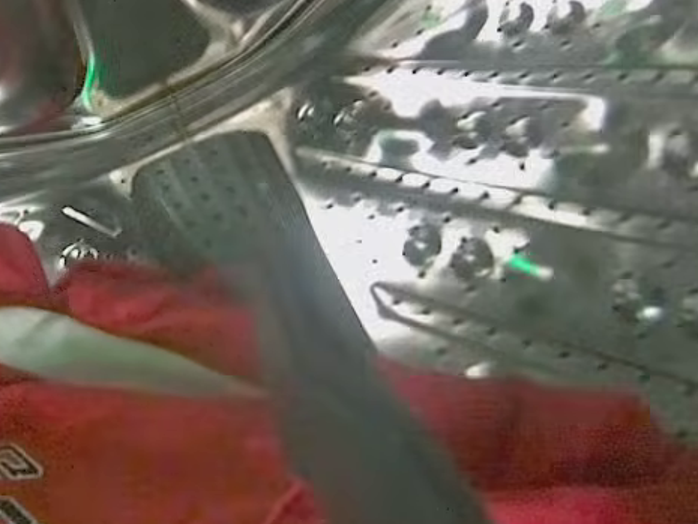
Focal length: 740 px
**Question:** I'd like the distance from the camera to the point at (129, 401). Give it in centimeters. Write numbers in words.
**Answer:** eighteen centimetres

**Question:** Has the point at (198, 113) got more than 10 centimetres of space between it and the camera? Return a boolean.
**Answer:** true

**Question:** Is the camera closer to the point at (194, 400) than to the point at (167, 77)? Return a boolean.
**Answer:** true

